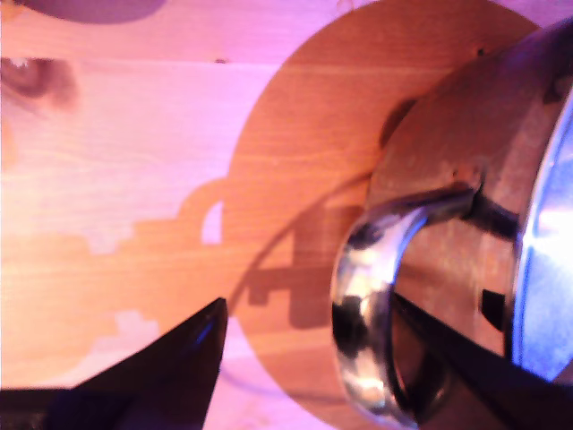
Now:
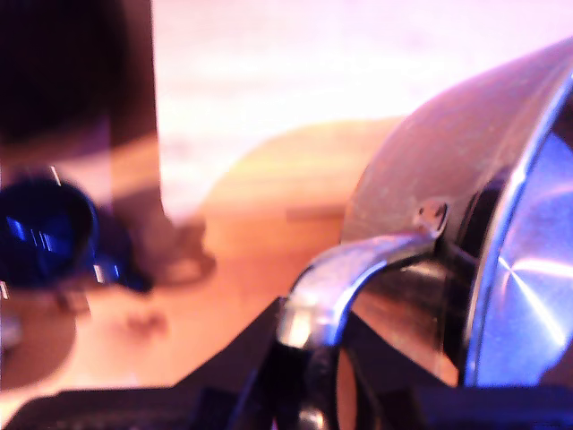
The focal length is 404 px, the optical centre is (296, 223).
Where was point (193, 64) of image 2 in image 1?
out of view
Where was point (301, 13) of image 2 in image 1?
out of view
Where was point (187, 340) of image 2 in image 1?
[155, 117]
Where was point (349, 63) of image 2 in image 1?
out of view
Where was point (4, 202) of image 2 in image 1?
out of view
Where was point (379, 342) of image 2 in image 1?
on the gripper
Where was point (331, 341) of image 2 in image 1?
moved
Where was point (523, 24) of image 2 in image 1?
out of view
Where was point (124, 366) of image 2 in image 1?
[23, 147]
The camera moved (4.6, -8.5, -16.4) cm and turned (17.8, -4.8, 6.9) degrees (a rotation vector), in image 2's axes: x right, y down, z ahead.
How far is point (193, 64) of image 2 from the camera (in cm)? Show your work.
Same point in image 1: out of view, so can't triangulate
Estimated depth ≈ 26.3 cm
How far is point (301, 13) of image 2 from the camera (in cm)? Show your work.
Same point in image 1: out of view, so can't triangulate
Estimated depth ≈ 28.5 cm
